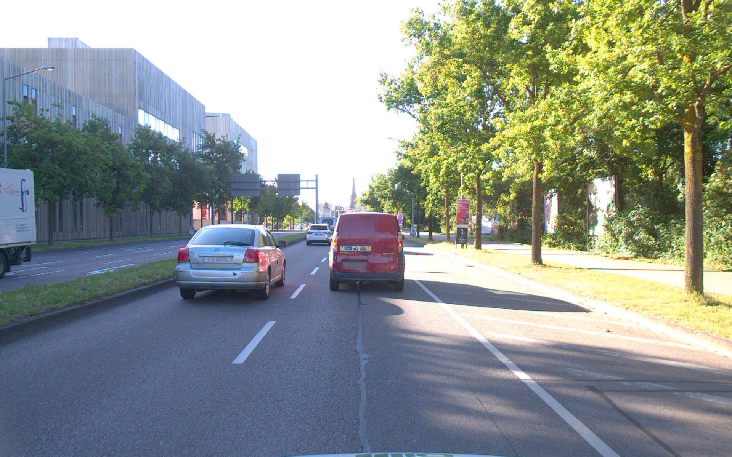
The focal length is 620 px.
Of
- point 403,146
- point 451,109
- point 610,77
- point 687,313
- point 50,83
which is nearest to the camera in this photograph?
point 687,313

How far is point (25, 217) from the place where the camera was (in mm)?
17966

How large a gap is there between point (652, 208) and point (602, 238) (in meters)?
5.09

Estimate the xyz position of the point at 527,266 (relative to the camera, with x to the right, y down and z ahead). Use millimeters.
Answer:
(5173, 1337, 20527)

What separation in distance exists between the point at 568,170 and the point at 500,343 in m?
28.3

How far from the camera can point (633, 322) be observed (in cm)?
1004

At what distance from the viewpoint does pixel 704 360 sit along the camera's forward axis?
7282mm

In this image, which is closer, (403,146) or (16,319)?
(16,319)

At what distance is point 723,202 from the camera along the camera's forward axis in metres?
19.2

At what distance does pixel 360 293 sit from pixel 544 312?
427 centimetres

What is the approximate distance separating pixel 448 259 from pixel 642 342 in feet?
59.7

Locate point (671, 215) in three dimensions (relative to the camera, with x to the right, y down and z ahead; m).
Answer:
(11.60, -0.33, 23.82)

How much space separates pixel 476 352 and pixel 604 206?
26.7 metres

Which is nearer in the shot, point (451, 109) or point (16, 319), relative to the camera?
point (16, 319)

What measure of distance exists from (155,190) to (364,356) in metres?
55.4

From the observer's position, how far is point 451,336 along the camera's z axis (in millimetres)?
8573

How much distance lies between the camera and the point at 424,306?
11626 mm

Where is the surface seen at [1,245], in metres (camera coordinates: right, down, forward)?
(-10.06, 0.54, 16.69)

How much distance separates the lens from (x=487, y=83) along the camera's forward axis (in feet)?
66.9

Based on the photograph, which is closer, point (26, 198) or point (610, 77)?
point (610, 77)

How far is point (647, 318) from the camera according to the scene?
10060mm

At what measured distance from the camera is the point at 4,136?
38385 mm

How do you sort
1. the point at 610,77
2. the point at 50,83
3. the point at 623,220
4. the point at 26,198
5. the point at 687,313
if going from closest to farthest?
the point at 687,313 → the point at 610,77 → the point at 26,198 → the point at 623,220 → the point at 50,83
